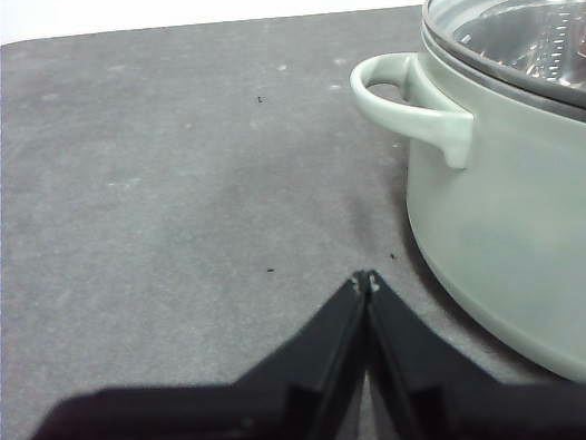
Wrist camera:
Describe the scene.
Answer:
A large pale green pot with a looped side handle and a glass lid stands at the right on a grey, speckled surface. A dark gripper reaches in from the bottom edge, and the rest of the surface is mostly bare apart from a few tiny dark specks. A bright white strip is visible along the top.
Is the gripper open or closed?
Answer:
Closed, with its tips together
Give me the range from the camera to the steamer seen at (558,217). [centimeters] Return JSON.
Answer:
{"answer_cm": 18.0}
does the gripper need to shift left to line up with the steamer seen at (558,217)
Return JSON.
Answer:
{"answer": false}
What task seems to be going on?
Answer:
The gripper is near a lidded pot, perhaps about to handle it or its lid, but the exact task isn't clear.
